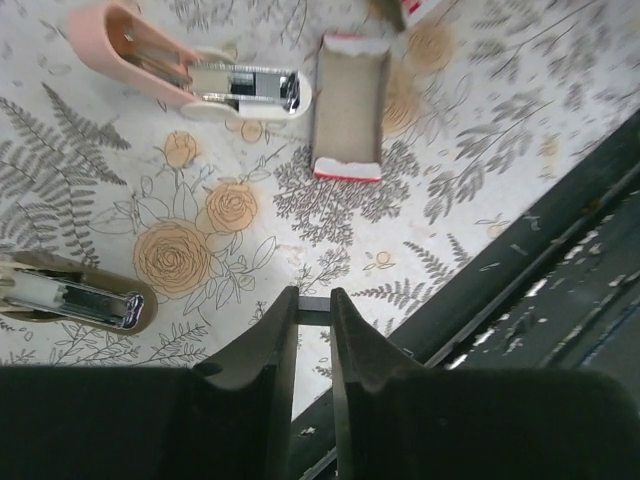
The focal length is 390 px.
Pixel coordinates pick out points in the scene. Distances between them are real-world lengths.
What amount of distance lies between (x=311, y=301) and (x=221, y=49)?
147 millimetres

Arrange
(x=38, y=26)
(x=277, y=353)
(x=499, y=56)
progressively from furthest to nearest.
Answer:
(x=499, y=56) > (x=38, y=26) > (x=277, y=353)

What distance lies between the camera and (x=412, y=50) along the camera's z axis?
0.223m

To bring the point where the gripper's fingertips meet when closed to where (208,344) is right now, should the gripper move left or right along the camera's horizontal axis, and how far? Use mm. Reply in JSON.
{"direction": "left", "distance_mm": 58}

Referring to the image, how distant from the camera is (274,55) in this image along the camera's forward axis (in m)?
0.209

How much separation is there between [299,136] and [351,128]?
0.030 meters

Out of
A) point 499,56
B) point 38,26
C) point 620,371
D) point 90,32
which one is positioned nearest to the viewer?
point 90,32

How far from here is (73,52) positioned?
7.56 inches

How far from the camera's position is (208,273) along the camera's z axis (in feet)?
0.687

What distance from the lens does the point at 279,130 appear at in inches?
8.34

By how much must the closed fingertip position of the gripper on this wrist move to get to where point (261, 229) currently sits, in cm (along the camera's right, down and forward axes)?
(-2.9, -2.7, 6.4)

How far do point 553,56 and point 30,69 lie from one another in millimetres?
293

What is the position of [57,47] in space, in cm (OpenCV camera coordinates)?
(-13.1, -9.8, 19.1)

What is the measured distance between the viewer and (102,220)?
19.9 cm

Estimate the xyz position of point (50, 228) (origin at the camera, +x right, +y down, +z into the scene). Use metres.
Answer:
(-0.138, -0.009, 0.195)

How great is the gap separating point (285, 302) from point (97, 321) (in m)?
0.114

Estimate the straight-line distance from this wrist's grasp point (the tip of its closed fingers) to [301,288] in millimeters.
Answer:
70

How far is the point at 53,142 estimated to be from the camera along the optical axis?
0.193m

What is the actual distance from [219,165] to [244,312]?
0.081m

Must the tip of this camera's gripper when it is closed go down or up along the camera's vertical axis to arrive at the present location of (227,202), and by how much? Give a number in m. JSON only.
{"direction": "up", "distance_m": 0.042}

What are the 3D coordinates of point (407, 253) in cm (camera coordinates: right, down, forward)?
(5.0, 0.5, 22.9)

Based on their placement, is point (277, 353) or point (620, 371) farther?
point (620, 371)

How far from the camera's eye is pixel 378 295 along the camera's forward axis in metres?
0.227

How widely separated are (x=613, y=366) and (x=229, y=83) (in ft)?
0.963

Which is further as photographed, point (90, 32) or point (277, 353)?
point (90, 32)

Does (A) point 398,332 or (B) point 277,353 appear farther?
(A) point 398,332

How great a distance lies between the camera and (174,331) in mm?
208
